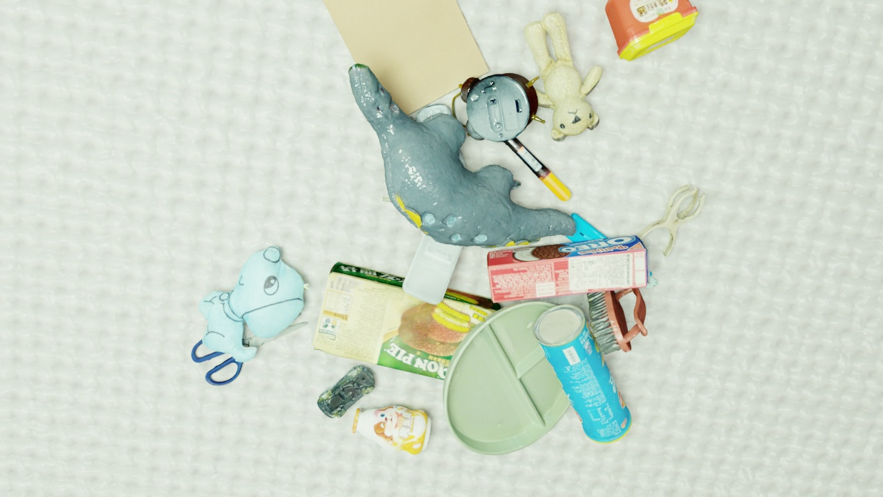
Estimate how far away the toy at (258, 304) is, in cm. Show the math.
Opposite edges: (205, 347), (293, 268)
Real size parallel to the image plane ≈ 16.1 cm
Size in the image = √((293 - 205)² + (347 - 268)²) = 118 px
Focal length ≈ 630 px
Distance from the camera = focal length × real size / size in the image = 630 × 16.1 / 118 = 86.0 cm
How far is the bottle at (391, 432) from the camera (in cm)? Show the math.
Opposite edges: (354, 419), (429, 435)
Real size parallel to the image plane ≈ 11.0 cm
Size in the image = √((429 - 354)² + (435 - 419)²) = 77 px
Distance from the camera = focal length × real size / size in the image = 630 × 11.0 / 77 = 90.0 cm
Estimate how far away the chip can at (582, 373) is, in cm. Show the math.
Opposite edges: (551, 307), (618, 440)
Real size parallel to the image plane ≈ 19.9 cm
Size in the image = √((618 - 551)² + (440 - 307)²) = 149 px
Distance from the camera = focal length × real size / size in the image = 630 × 19.9 / 149 = 84.1 cm
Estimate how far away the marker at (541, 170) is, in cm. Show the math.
Opposite edges: (510, 139), (569, 199)
Real size parallel to the image plane ≈ 11.2 cm
Size in the image = √((569 - 510)² + (199 - 139)²) = 84 px
Distance from the camera = focal length × real size / size in the image = 630 × 11.2 / 84 = 84.0 cm
